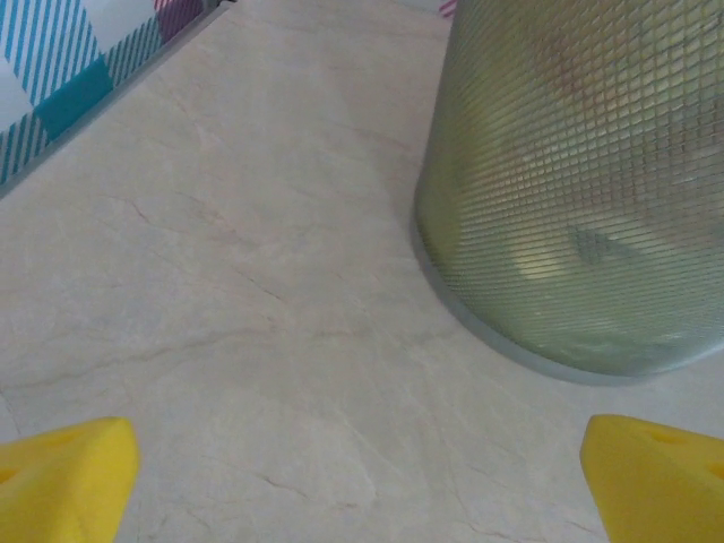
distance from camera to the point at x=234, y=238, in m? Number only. 0.288
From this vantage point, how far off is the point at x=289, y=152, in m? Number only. 0.338
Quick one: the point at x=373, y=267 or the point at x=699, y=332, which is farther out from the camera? point at x=373, y=267
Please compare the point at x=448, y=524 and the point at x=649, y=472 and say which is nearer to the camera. point at x=649, y=472
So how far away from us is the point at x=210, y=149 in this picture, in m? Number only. 0.330
